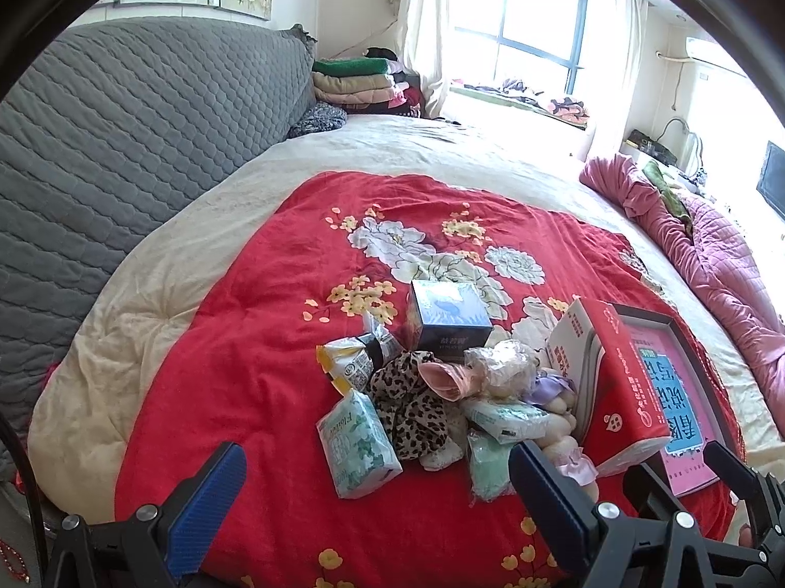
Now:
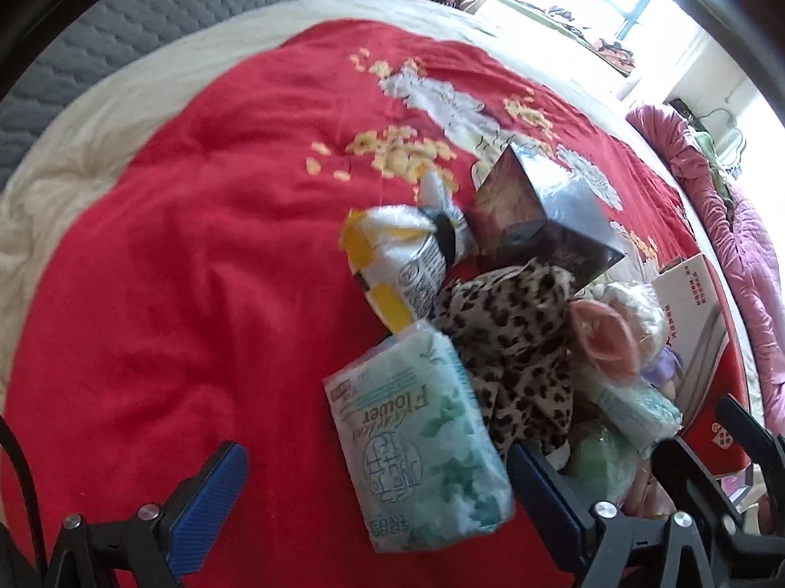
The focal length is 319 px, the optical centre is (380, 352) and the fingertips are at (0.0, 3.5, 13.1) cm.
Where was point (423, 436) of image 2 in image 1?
[350, 432]
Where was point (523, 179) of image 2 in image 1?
[416, 305]
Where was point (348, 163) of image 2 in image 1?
[327, 310]
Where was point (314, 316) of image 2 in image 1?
[311, 397]
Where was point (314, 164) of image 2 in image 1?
[307, 315]
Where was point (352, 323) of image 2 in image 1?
[329, 397]
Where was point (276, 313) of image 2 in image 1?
[293, 396]
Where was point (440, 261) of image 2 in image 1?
[368, 361]
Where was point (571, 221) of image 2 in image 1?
[444, 321]
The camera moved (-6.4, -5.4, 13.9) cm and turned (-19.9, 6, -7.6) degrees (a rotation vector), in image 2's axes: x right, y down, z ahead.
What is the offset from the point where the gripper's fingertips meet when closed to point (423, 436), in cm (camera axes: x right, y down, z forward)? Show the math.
Same point in image 1: (350, 432)
Lens distortion: small
Corrected for the turn = (350, 432) rotated by (19.9, -6, 7.6) degrees = (314, 313)
Shift in y = 313 - 436 = -123 px
Pixels from centre = 313 - 352 = -39 px
Depth = (focal length * move down - pixels from centre * move ahead) / shift = (319 * (-5.4) - (-39) * 13.9) / (-123) = (-1722.6 - (-542.1)) / (-123) = -1180.5 / (-123) = 9.6 cm
Right of the camera = (x - centre x) * depth / focal length = (423 - 380) * 9.6 / 319 = 1.3 cm
Down from the camera = (y - centre y) * depth / focal length = (436 - 352) * 9.6 / 319 = 2.5 cm
From the fingertips = (right, down, depth) - fingertips = (1.3, 2.5, 9.6) - (0.0, 3.5, 13.1) = (1.3, -1.0, -3.5) cm
Is that point where the fingertips would close? maybe
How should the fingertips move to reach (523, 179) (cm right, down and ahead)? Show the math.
Same point in image 1: (416, 305)
Lens distortion: too large to triangulate
Estimated depth ~ 14.7 cm
Right of the camera ~ 8.1 cm
Down from the camera ~ -9.8 cm
From the fingertips = (right, down, depth) - fingertips = (8.1, -9.8, 14.7) - (0.0, 3.5, 13.1) = (8.1, -13.3, 1.6) cm
Is that point where the fingertips would close? no
